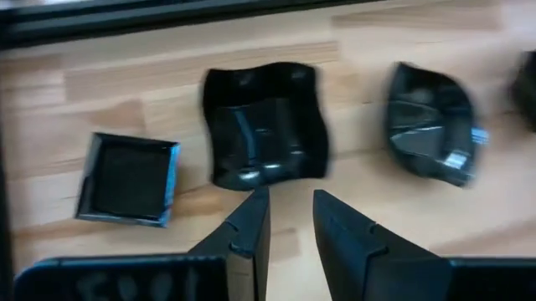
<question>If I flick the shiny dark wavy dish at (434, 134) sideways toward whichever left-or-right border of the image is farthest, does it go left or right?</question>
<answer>left</answer>
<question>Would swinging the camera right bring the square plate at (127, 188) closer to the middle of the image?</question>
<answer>no</answer>
